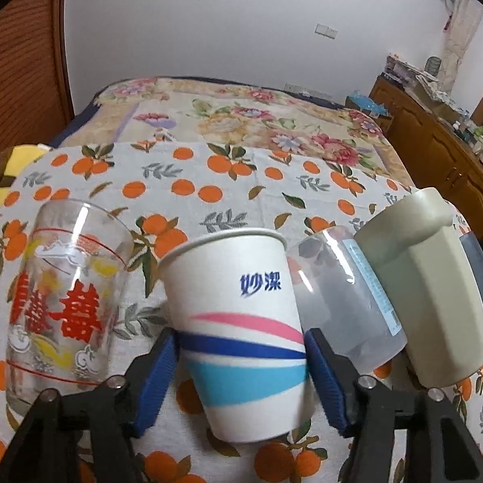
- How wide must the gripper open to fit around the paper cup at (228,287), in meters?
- around 0.052 m
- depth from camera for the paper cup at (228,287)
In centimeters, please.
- around 9.5 cm
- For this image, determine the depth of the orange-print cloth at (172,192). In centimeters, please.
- around 19.6 cm
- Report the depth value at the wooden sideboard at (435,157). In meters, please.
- around 1.100 m
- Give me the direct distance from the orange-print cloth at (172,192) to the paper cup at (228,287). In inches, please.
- around 5.3 in
